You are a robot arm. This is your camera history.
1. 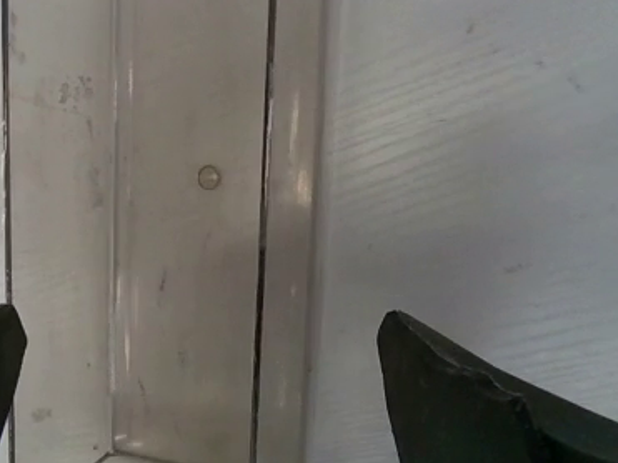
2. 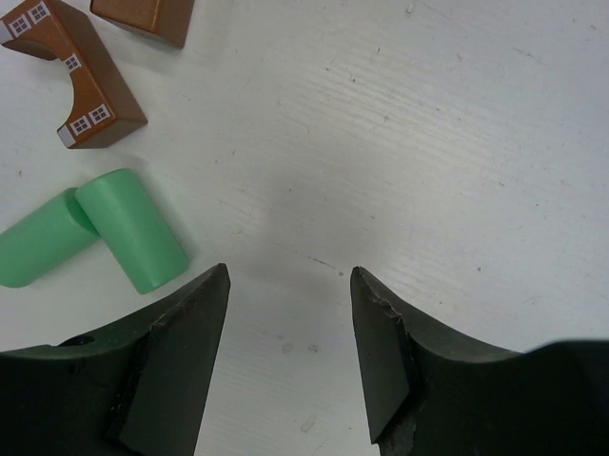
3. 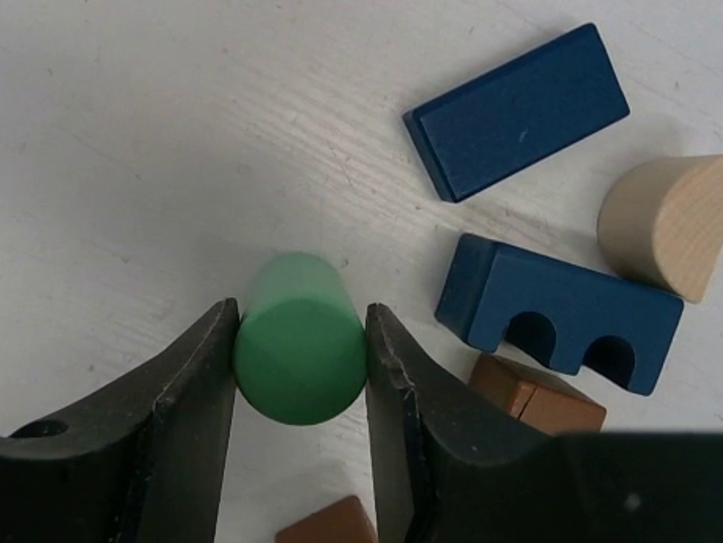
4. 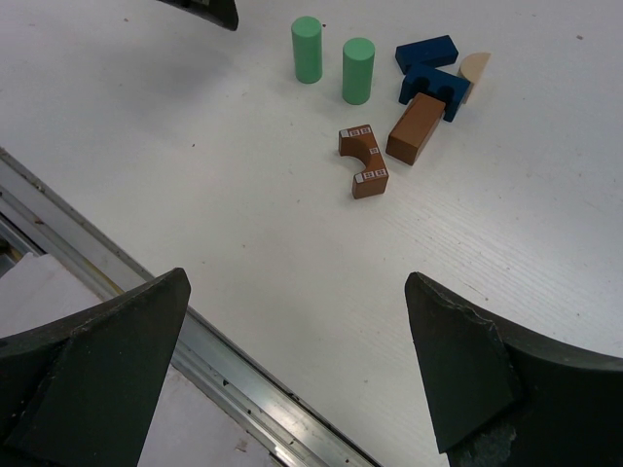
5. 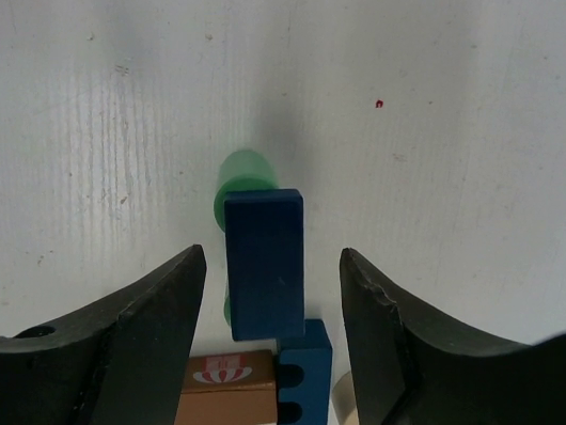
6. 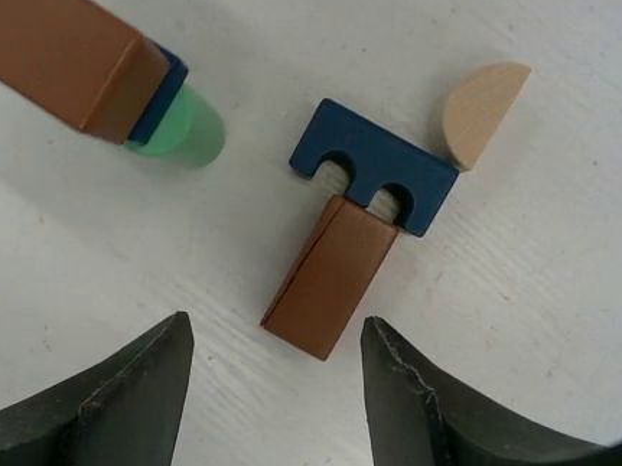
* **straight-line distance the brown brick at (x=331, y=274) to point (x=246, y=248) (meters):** 0.05
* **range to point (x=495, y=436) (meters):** 0.07
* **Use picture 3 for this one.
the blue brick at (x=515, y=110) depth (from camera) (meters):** 0.18
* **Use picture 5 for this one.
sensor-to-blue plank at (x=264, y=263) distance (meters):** 0.16
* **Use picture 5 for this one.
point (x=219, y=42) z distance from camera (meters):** 0.21
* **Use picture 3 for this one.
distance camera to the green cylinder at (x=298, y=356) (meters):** 0.13
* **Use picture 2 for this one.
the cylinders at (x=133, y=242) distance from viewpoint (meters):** 0.18
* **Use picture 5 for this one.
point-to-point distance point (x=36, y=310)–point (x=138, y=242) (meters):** 0.07
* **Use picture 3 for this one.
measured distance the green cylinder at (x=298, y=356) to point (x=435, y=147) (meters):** 0.08
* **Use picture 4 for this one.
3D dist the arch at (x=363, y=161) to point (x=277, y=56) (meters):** 0.17
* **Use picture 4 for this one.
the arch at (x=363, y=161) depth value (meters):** 0.37
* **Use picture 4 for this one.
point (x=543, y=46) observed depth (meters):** 0.42
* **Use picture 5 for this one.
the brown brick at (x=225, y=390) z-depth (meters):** 0.23
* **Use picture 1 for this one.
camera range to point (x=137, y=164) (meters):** 0.23
